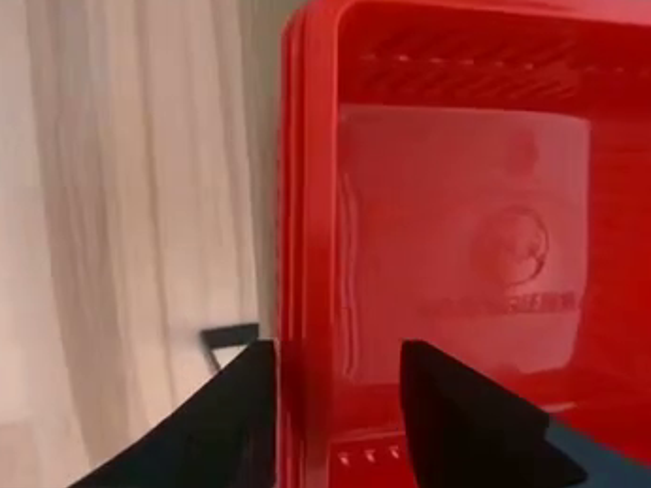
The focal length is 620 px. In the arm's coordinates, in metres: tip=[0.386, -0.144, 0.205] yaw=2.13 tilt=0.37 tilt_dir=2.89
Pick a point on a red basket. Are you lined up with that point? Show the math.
Red basket: pixel (587, 200)
Going straight down, the gripper lands at: (201, 252)
Offset right in the picture ≈ 0.129 m
Offset up in the picture ≈ 0.028 m
Picture right, in the arm's axes = (cos(yaw), sin(yaw)) = (cos(2.13), sin(2.13)) = (-0.531, 0.848)
Picture up, in the arm's axes = (-sin(yaw), cos(yaw)) = (-0.848, -0.531)
Move = offset right × picture right + offset up × picture up = 0.129 × (-0.531, 0.848) + 0.028 × (-0.848, -0.531) = (-0.092, 0.095) m
New position = tip + move = (0.386, -0.144) + (-0.092, 0.095) = (0.294, -0.049) m
Length of the move = √((-0.092)² + 0.095²) = 0.132 m
Lined up (within 0.02 m)? 0.132 ≥ 0.02, so no
